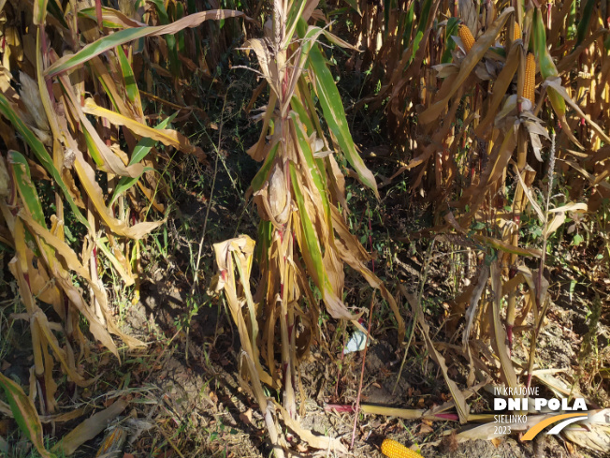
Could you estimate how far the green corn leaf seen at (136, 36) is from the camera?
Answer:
1.73 meters.
